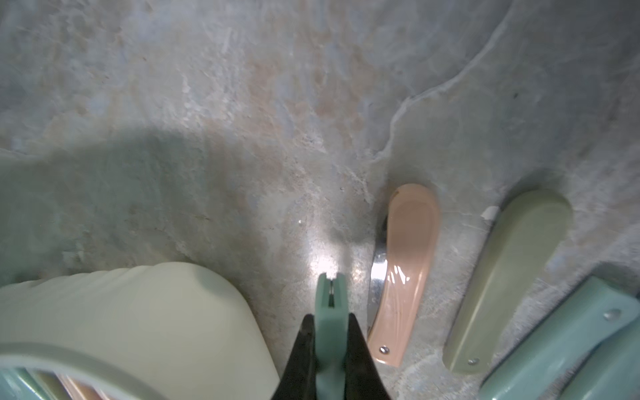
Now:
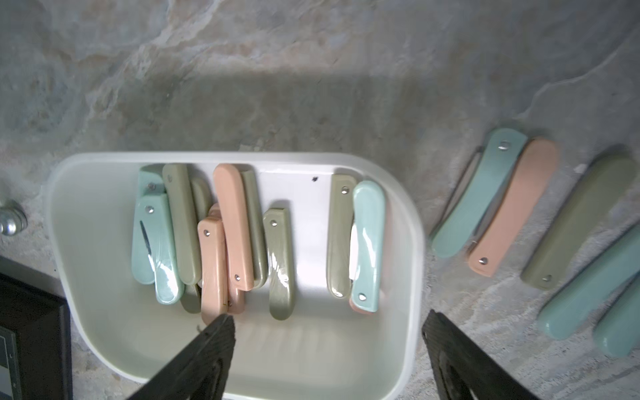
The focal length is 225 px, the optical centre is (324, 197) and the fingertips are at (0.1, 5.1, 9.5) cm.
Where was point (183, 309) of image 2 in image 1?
out of view
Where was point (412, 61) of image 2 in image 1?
[204, 110]
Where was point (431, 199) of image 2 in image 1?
[300, 280]
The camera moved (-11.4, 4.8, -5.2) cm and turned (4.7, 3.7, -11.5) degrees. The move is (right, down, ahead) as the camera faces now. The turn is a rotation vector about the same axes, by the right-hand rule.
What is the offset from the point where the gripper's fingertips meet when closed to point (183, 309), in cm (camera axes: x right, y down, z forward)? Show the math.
In image 1: out of view, so can't triangulate
Depth by eye ≈ 21.2 cm
Right of the camera ≈ -13.3 cm
Down from the camera ≈ 9.9 cm
Offset = (right, down, depth) - fingertips = (-13.3, 9.9, 21.2) - (0.1, 5.1, 9.5) = (-13.4, 4.8, 11.7) cm
Between the fingers? no
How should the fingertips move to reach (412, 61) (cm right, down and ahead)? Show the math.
In image 1: (204, 110)
Lens distortion: small
Without the rotation = (204, 110) rotated by (-4.7, -3.7, 11.5) degrees = (207, 105)
Shift in x = 207 - 412 = -205 px
Pixels from centre = 207 - 324 = -117 px
Depth = (focal length * move right - pixels from centre * move ahead) / shift = (225 * (-11.4) - (-117) * (-5.2)) / (-205) = (-2565 - 608.4) / (-205) = -3173.4 / (-205) = 15.5 cm
Right of the camera ≈ 6.1 cm
Down from the camera ≈ -8.8 cm
Offset = (right, down, depth) - fingertips = (6.1, -8.8, 15.5) - (0.1, 5.1, 9.5) = (6.0, -13.9, 6.0) cm
Between the fingers? no
